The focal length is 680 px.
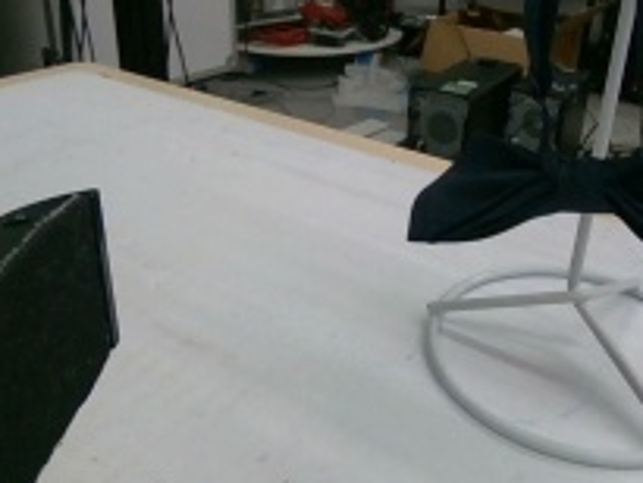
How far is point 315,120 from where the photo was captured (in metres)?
2.583

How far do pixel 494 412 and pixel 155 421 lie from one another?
135 millimetres

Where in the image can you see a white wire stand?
[581, 362]

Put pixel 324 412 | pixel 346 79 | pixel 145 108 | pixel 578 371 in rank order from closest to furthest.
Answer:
pixel 324 412
pixel 578 371
pixel 145 108
pixel 346 79

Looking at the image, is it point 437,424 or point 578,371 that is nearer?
point 437,424

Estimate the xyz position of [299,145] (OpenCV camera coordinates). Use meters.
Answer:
(-0.017, -0.077, 0.540)

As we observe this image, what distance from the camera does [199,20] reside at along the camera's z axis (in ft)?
8.520

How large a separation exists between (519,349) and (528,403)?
35 millimetres

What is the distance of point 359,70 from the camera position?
2911 millimetres

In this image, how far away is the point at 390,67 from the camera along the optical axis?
10.286ft

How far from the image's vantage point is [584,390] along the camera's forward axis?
11.50 inches

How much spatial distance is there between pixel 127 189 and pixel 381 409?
26.0 cm

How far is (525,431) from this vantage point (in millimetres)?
267

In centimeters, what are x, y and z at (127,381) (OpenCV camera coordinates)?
(-8.2, 5.9, 29.9)

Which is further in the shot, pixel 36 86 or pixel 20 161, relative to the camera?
pixel 36 86

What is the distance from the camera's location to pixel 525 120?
1751 mm

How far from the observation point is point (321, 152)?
1.730 feet

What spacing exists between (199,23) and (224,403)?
2522 mm
